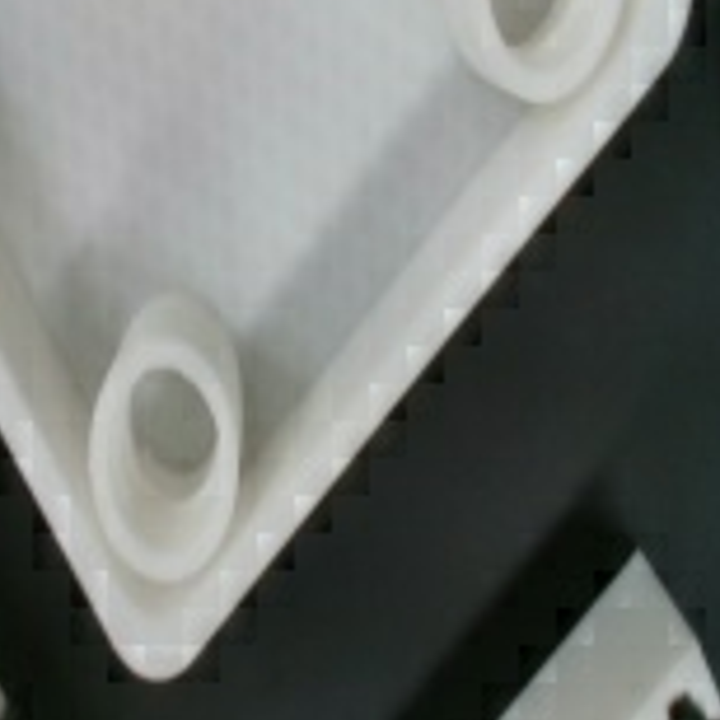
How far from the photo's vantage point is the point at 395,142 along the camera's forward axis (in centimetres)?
18.6

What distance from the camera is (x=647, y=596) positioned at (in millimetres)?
200

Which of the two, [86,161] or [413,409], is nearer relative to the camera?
[86,161]

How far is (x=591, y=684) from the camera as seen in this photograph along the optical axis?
19.5 centimetres

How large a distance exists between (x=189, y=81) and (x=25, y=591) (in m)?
0.09

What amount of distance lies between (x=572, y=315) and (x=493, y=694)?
0.214 ft

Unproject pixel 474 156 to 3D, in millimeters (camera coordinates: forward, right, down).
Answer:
(189, 29, -29)

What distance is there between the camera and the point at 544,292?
199 millimetres

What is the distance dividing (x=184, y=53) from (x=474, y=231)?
7.3 cm

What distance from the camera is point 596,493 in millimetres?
211

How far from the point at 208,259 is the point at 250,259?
1.1cm

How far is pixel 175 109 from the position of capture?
0.584 feet

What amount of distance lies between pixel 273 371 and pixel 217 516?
1.21 inches

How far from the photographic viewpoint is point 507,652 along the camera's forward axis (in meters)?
0.21

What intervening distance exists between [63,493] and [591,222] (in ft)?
0.45

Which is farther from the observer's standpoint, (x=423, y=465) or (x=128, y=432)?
(x=423, y=465)

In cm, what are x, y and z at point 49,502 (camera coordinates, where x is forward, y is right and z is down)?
(16.7, -7.2, 1.9)

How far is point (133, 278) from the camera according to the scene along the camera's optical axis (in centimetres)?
18.4

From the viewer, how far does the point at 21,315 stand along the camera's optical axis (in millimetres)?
175

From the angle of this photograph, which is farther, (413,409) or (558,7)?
(413,409)

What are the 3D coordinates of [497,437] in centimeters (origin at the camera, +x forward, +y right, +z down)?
(20.4, 3.7, 1.2)
